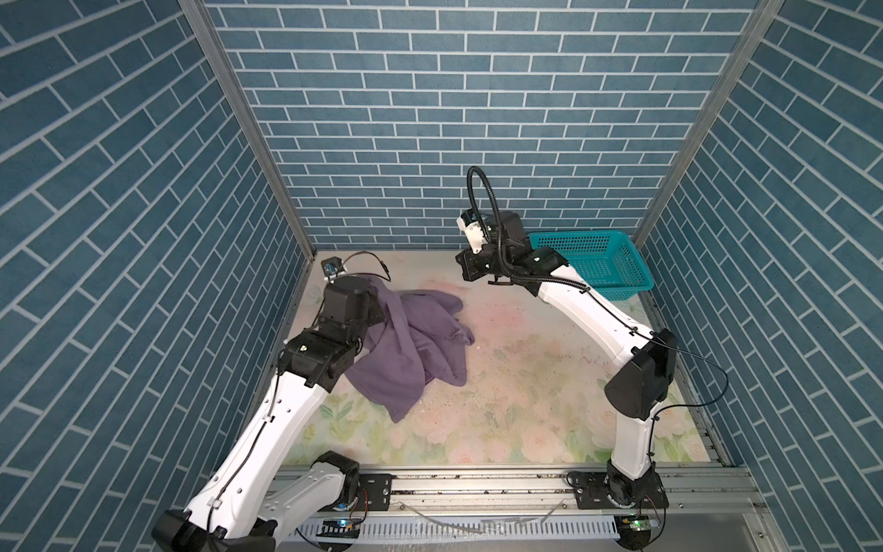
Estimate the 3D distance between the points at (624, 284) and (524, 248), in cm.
66.1
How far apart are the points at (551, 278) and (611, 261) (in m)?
0.741
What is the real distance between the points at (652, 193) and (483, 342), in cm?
73.0
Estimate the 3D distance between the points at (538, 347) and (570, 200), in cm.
48.6
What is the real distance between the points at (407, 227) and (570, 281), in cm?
76.3
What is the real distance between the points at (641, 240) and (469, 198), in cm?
82.5
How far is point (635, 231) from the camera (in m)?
1.210
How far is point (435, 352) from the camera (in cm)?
88.2
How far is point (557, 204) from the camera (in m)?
1.118
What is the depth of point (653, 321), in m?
1.077
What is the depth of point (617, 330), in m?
0.509
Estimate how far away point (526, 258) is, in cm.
60.1
